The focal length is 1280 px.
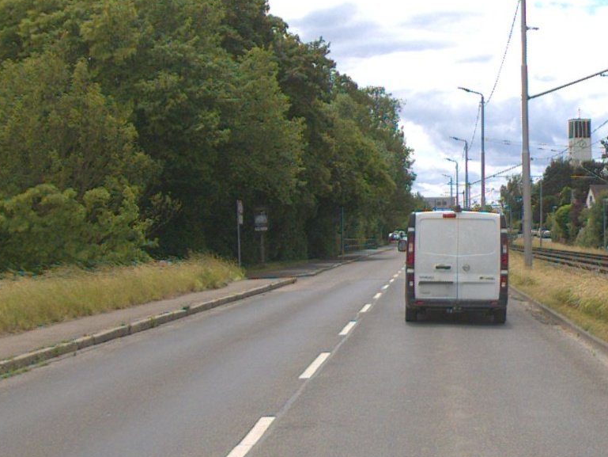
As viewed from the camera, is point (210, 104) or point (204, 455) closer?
point (204, 455)

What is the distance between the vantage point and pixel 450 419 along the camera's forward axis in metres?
10.6

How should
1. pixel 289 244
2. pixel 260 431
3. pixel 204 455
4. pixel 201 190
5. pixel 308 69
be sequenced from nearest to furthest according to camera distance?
pixel 204 455 → pixel 260 431 → pixel 201 190 → pixel 308 69 → pixel 289 244

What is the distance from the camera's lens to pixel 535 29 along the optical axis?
1450 inches

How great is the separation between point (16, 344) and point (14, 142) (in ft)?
89.8

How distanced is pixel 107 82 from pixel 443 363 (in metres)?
38.1

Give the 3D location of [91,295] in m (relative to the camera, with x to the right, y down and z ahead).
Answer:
(-4.24, 1.29, 26.50)

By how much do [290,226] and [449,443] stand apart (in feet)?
209

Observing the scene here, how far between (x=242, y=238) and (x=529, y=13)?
31.0 metres

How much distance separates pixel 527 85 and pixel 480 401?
2597 centimetres

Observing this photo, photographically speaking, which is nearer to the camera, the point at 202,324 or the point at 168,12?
the point at 202,324

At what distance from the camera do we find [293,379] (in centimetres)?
1362

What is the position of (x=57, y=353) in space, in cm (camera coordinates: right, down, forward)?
(-326, 159, 1757)

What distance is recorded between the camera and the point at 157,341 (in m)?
19.9

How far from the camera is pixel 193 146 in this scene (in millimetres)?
52948

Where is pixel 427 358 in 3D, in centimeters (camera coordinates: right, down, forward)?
(155, 156, 1605)

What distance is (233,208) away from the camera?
213ft

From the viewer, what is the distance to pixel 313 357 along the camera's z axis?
16.1m

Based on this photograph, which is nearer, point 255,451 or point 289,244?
point 255,451

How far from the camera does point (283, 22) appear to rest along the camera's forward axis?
216 ft

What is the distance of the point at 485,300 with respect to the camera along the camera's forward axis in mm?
21638

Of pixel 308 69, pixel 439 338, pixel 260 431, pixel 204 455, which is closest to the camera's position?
pixel 204 455

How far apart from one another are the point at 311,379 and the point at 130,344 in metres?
6.54
